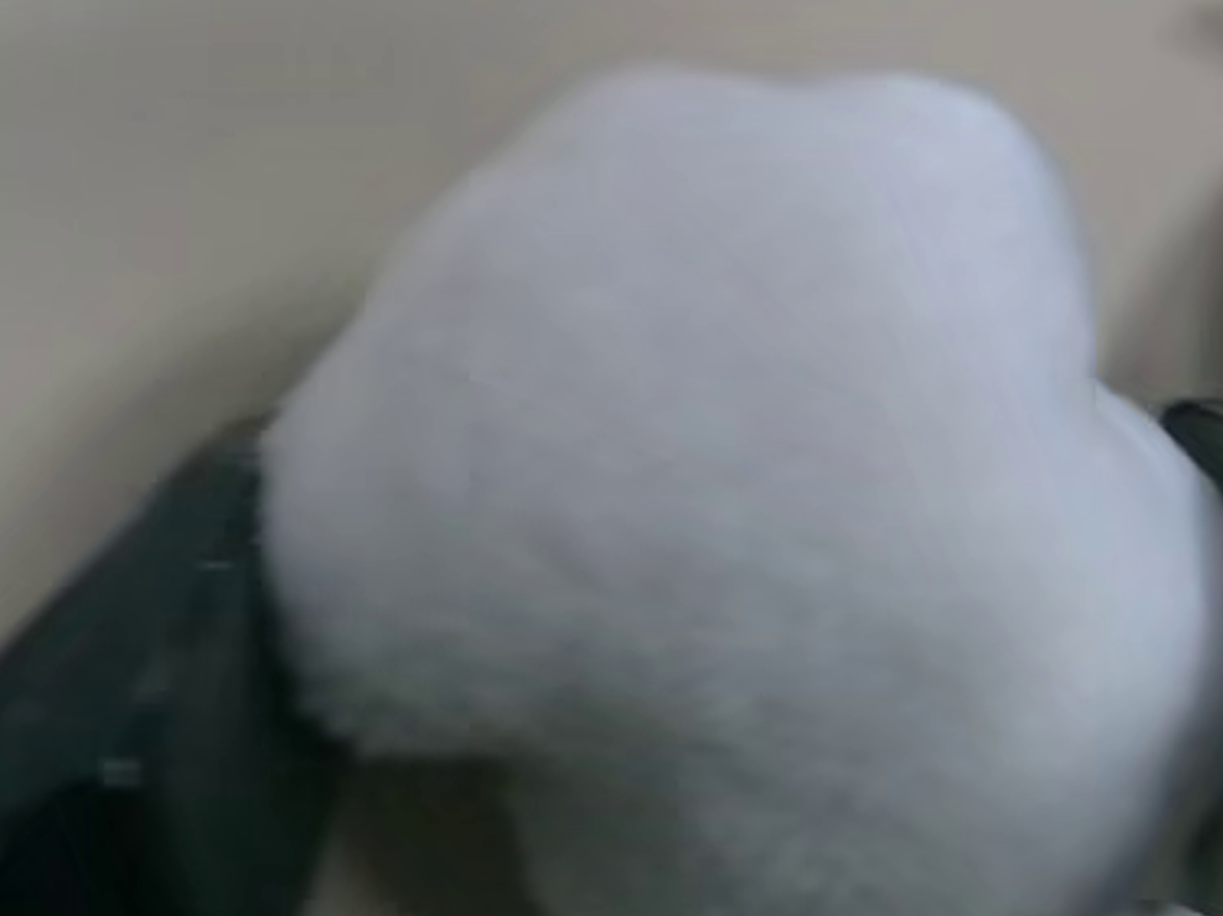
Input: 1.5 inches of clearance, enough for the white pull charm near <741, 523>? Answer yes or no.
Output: No.
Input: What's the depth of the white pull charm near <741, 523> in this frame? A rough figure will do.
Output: About 3 inches.
